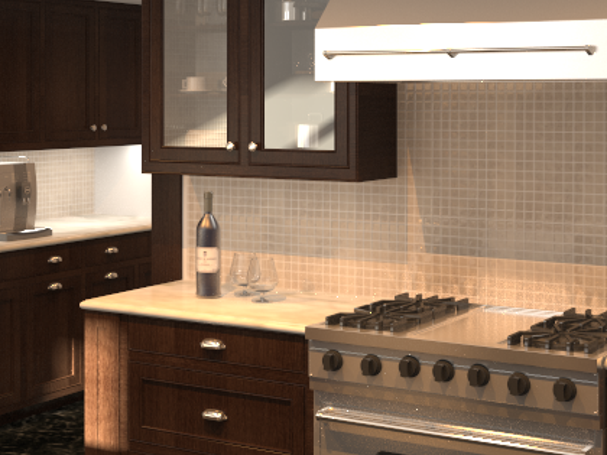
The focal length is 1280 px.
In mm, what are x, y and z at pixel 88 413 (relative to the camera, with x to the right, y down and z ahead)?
(-754, 648, 4529)

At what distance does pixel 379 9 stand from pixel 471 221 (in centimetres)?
88

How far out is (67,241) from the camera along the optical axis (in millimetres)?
6494

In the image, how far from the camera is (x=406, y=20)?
3.82 m

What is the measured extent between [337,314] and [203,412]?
61cm

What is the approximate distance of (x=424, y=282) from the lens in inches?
178

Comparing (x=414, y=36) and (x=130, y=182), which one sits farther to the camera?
(x=130, y=182)

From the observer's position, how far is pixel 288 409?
4136mm

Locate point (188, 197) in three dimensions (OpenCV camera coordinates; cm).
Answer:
(-45, -12, 499)

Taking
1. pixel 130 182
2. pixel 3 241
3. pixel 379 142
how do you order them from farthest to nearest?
pixel 130 182 > pixel 3 241 > pixel 379 142

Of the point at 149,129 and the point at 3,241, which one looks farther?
the point at 3,241

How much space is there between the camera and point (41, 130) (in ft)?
22.0

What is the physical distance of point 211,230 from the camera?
452cm

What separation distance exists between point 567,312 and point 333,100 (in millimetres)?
1022

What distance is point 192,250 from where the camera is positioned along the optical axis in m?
5.00

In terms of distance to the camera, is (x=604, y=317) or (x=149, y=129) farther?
(x=149, y=129)

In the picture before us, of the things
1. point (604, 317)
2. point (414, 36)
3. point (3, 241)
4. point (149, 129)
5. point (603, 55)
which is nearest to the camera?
point (603, 55)

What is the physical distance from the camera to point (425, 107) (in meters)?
4.45

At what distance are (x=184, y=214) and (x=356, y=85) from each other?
1083mm

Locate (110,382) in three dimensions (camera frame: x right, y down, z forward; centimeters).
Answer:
(-67, 53, 447)

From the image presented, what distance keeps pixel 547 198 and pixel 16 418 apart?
331cm

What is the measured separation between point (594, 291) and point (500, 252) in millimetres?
336

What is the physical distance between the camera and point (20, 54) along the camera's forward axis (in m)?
6.54
